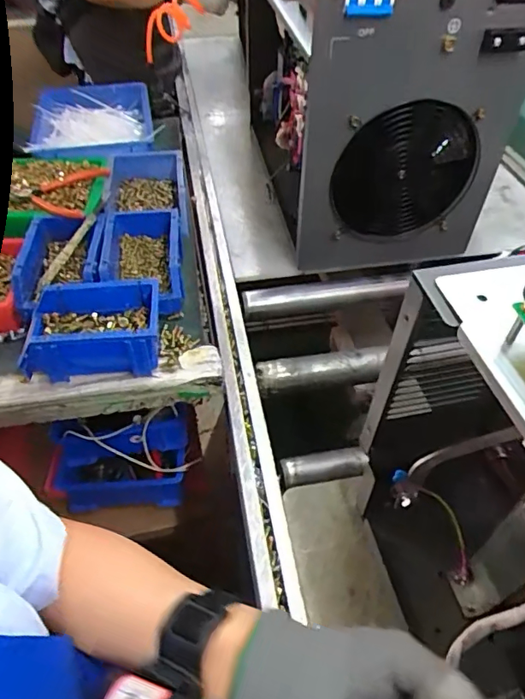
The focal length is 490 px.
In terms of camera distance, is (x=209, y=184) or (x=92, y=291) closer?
(x=92, y=291)

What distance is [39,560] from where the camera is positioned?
32.9 centimetres

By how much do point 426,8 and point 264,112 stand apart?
583 mm

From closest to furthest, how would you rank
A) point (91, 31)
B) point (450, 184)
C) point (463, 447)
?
1. point (463, 447)
2. point (450, 184)
3. point (91, 31)

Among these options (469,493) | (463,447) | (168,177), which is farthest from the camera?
(168,177)

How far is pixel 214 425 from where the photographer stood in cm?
65.0

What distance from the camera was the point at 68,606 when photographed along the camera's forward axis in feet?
1.124

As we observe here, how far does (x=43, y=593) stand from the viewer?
1.069ft

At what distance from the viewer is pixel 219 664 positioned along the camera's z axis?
294mm

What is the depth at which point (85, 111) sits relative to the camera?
0.960 m

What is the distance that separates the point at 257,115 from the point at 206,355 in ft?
2.322

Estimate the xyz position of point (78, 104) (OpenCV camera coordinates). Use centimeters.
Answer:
(-36.7, -48.8, 98.1)

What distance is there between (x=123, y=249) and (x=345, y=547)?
1.686 feet

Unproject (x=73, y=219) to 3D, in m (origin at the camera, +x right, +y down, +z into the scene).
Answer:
(-0.273, -0.189, 0.713)

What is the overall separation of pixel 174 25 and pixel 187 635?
115.2cm

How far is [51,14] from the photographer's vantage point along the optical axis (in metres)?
1.244

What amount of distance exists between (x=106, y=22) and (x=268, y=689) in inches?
53.30

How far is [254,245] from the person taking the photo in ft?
2.787

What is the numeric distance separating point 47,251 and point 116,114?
41.7 centimetres

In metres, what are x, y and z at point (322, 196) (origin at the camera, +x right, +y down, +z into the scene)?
(0.086, -0.220, 0.705)

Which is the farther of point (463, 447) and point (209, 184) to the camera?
point (209, 184)

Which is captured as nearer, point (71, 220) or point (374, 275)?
point (71, 220)

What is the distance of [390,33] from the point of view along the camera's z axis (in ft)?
1.788
